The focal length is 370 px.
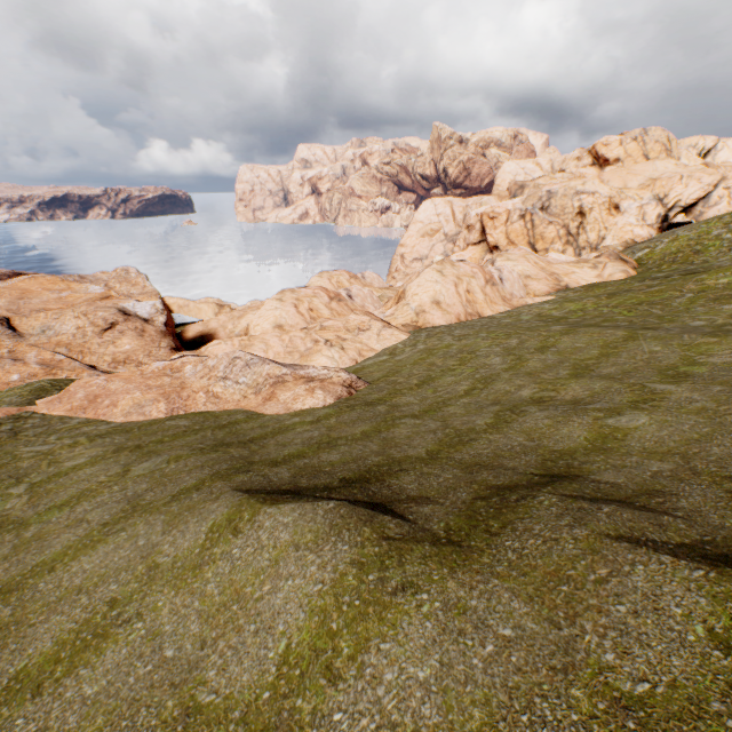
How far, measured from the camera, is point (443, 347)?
24688mm

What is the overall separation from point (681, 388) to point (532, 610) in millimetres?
11566

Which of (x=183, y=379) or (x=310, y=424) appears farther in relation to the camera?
(x=183, y=379)

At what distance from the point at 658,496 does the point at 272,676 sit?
6850 millimetres

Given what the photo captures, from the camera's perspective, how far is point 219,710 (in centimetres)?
414

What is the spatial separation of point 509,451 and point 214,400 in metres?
15.1

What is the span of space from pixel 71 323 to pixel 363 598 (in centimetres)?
4103

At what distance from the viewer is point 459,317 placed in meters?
34.2

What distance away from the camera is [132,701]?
458 cm

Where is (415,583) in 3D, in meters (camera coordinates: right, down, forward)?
(0.65, 2.83, 4.76)

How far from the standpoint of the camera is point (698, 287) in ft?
91.6

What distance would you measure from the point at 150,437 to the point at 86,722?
12.1 meters

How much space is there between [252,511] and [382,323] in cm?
2519

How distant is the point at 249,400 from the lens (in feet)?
63.6

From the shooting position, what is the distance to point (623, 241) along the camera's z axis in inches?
2453

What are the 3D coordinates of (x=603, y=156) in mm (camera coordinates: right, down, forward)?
(49768, -44011, 76750)

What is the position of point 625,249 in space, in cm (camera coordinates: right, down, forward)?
(4136, -1854, 5844)

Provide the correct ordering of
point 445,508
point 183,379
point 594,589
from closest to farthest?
point 594,589 < point 445,508 < point 183,379

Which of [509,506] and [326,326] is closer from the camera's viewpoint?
[509,506]

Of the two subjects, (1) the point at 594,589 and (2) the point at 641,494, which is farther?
(2) the point at 641,494

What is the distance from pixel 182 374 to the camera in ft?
71.2

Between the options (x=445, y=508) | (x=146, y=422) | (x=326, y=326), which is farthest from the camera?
(x=326, y=326)

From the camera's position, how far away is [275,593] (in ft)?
16.9
